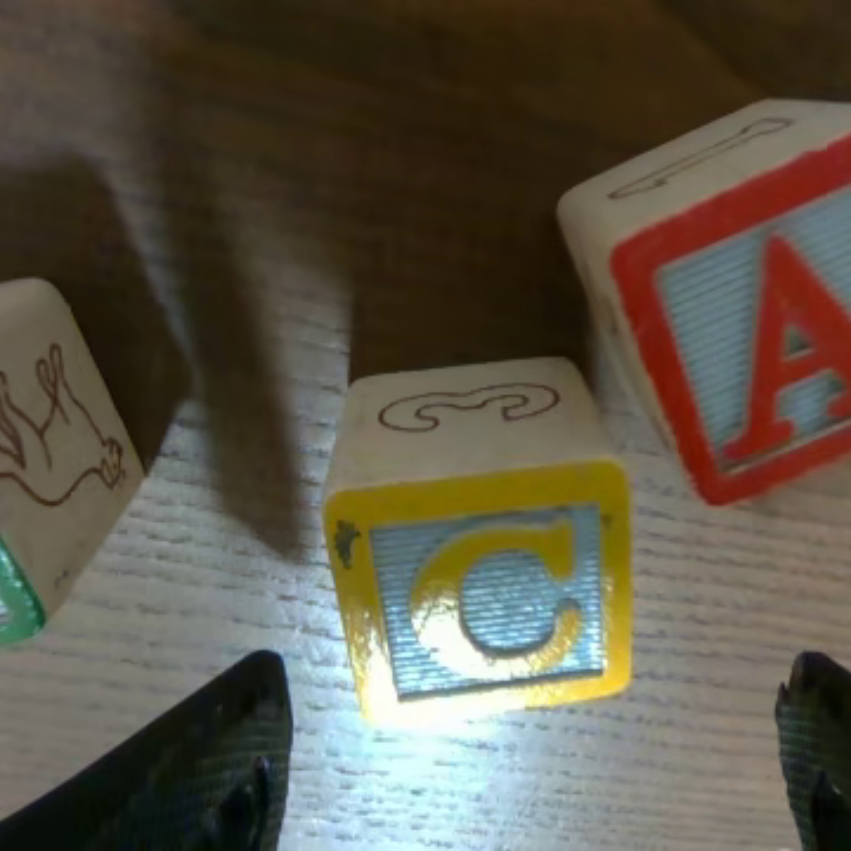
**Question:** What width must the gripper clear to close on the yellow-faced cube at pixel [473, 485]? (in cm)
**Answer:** roughly 2.9 cm

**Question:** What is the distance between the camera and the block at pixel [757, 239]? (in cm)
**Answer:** roughly 6.6 cm

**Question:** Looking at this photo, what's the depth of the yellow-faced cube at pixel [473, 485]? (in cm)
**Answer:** roughly 7.3 cm

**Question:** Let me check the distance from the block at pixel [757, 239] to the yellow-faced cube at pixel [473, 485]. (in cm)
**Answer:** roughly 3.4 cm

